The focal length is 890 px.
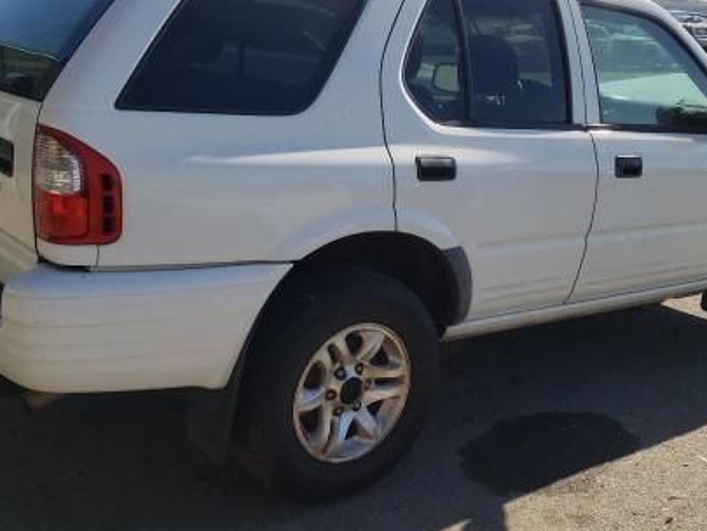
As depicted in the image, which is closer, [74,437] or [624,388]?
[74,437]

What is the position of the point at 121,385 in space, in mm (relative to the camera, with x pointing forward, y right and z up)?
(2667, -684, -351)

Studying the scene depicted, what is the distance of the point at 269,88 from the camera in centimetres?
282

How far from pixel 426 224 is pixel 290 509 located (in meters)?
1.11

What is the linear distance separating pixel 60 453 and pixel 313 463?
1.04m

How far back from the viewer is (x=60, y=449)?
3.48 meters

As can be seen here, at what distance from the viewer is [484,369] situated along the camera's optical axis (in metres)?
4.53

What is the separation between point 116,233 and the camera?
2.55m

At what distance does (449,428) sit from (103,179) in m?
2.00

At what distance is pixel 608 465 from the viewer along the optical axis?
11.8ft

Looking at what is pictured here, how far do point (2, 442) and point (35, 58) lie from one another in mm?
1550

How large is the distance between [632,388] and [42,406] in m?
2.81

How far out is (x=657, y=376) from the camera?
4547mm

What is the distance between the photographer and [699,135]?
4.09 metres

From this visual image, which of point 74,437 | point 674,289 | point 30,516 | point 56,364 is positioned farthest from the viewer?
point 674,289

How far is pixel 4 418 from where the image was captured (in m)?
3.71

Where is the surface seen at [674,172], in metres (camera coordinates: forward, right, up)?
(3.92, 1.44, 0.42)

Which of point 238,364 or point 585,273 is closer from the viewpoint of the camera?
point 238,364

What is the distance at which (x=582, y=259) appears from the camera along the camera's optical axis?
3721 millimetres

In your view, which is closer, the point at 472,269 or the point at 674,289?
the point at 472,269

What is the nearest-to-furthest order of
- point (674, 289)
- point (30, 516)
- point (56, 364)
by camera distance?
point (56, 364) → point (30, 516) → point (674, 289)

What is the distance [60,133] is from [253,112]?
23.0 inches

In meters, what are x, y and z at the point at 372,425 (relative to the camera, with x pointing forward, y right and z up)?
(3.25, 0.07, -0.58)
